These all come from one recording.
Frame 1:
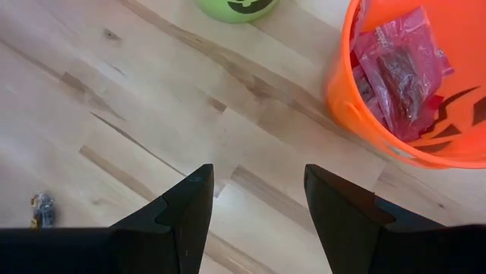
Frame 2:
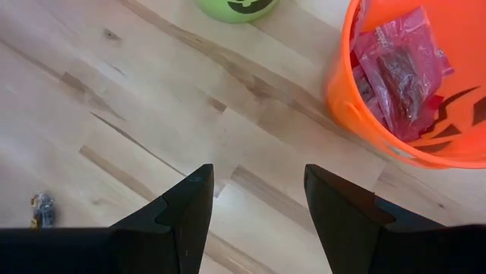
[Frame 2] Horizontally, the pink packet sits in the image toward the right.
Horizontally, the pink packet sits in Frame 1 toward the right.
